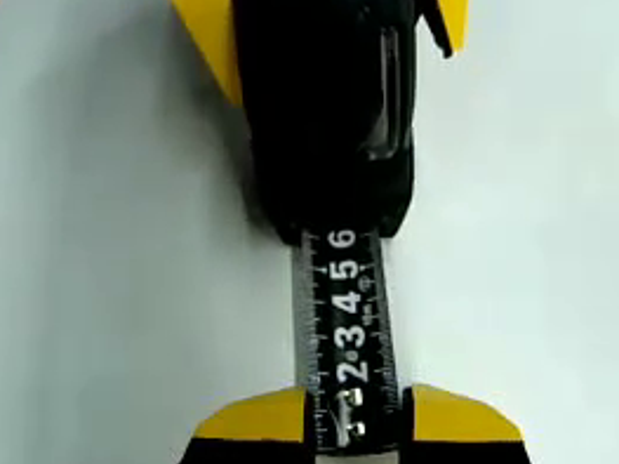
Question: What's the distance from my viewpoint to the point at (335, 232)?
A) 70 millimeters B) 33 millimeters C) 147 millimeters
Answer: C

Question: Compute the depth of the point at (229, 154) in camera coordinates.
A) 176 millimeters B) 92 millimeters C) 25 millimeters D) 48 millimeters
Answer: A

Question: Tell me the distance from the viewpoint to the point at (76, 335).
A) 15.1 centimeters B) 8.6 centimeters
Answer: A

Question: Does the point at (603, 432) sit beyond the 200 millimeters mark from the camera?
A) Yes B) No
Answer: B

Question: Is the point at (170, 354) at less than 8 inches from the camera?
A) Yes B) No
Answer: A

